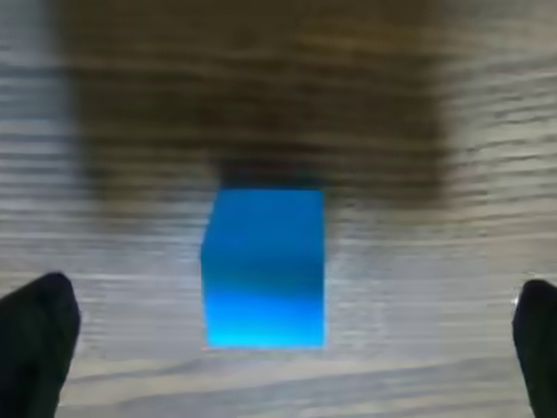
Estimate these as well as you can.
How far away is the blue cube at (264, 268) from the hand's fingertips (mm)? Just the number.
10

